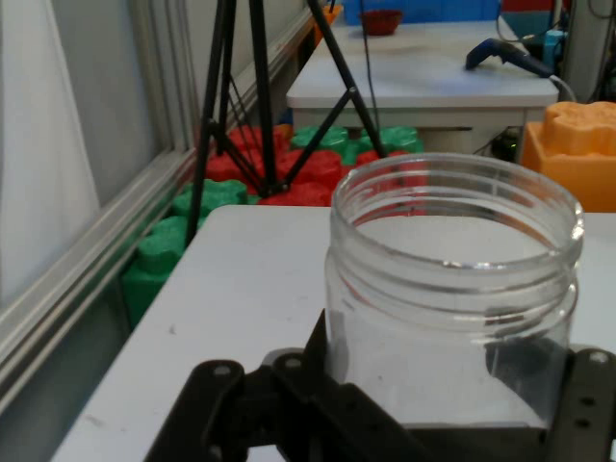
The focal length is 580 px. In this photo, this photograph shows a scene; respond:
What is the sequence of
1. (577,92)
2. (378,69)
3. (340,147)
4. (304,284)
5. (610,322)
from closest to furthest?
1. (610,322)
2. (304,284)
3. (340,147)
4. (378,69)
5. (577,92)

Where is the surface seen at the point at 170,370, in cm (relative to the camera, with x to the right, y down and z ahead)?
(-12.9, 13.1, 55.3)

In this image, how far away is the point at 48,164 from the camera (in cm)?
79.2

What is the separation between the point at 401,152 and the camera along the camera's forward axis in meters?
1.132

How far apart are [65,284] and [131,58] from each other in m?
0.461

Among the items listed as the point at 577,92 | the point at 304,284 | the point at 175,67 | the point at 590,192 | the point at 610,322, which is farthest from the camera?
the point at 577,92

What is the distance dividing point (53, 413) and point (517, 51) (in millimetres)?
1207

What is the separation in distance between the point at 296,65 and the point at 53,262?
5.916 feet

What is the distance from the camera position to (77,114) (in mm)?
853

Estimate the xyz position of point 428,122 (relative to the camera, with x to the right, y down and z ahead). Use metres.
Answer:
(0.268, -0.241, 1.289)

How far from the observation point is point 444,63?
1.515 metres

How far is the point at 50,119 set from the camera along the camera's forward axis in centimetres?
79.3

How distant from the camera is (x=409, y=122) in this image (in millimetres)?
1297

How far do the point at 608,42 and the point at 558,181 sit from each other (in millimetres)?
1337

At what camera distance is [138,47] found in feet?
3.343

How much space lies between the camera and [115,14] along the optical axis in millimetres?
934

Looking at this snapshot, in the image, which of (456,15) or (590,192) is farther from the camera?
(456,15)

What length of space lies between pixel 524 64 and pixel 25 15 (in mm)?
1066

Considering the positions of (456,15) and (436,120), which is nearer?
(436,120)

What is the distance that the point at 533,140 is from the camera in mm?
873

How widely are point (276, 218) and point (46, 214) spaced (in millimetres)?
308

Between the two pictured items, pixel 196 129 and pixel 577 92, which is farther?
pixel 577 92

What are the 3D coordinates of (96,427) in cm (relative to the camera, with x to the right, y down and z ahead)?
(-17.8, 16.6, 49.5)
